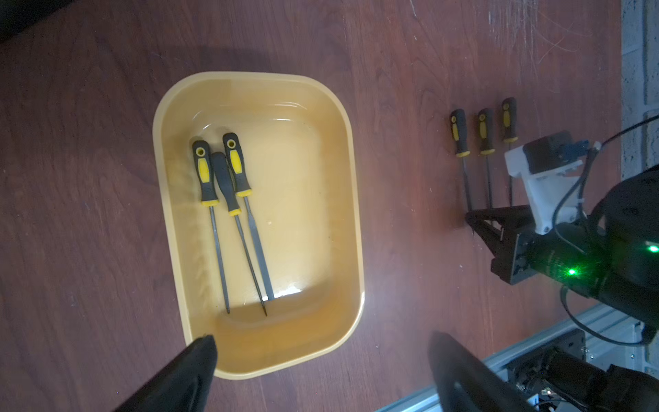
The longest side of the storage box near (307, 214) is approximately 10.0 in.
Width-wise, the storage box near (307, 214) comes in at 6.5 in.
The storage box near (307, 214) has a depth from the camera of 11.0 in.
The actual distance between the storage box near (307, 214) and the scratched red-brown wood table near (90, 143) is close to 8.7 in.
